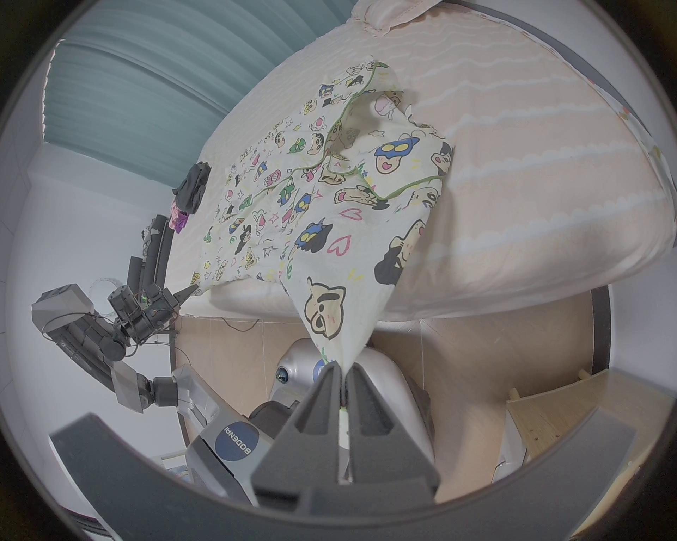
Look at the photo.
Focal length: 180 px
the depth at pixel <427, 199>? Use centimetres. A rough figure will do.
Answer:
13 centimetres
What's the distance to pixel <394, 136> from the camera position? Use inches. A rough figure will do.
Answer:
8 inches
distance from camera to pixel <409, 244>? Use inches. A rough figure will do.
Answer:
4 inches
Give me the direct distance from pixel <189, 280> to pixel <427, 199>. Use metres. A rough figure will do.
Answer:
0.79 metres
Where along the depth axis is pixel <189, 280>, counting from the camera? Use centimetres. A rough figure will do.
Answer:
58 centimetres
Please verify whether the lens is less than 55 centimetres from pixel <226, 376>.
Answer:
no
